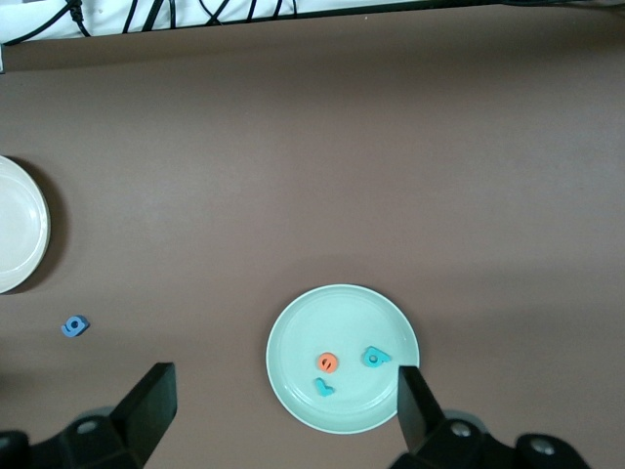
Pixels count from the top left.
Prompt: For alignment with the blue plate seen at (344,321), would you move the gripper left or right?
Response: Right.

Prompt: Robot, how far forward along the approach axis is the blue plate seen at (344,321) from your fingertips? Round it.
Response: Approximately 33cm.

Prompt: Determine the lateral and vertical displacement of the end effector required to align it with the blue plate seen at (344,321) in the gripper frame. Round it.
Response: 5cm right; 9cm down.

